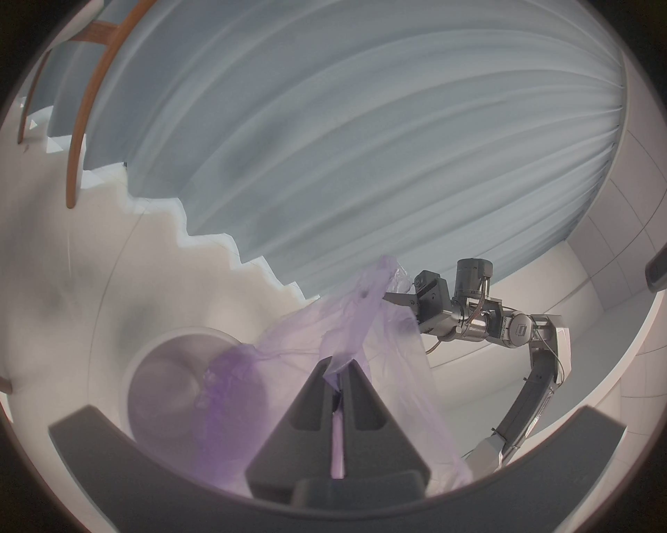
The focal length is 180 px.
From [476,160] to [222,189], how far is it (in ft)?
2.451

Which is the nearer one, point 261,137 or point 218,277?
point 261,137

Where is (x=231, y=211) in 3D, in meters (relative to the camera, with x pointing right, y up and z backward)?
(-0.293, 0.160, -0.461)

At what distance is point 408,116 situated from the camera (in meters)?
0.352

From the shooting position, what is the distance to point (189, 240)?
0.456 m

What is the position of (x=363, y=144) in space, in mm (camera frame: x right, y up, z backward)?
(75, 311, -399)

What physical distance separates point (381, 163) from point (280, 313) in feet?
2.164

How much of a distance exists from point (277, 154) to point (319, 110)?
0.391 ft

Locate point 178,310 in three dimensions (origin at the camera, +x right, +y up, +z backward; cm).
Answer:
(-39.7, -11.0, -36.2)

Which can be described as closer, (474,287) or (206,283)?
(474,287)

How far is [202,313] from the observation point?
425mm

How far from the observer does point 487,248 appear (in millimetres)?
856

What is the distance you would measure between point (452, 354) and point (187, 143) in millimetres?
2362

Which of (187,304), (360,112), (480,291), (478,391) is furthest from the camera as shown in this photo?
(478,391)

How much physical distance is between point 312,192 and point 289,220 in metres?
0.106

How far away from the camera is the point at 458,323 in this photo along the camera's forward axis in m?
0.191

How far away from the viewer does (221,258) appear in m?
0.557

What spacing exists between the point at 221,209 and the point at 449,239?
0.911 m

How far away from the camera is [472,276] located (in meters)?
0.200

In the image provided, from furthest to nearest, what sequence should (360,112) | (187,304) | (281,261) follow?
(281,261), (187,304), (360,112)

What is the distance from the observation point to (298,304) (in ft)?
2.825

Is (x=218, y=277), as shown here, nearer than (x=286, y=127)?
No

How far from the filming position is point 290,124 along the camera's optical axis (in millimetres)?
290
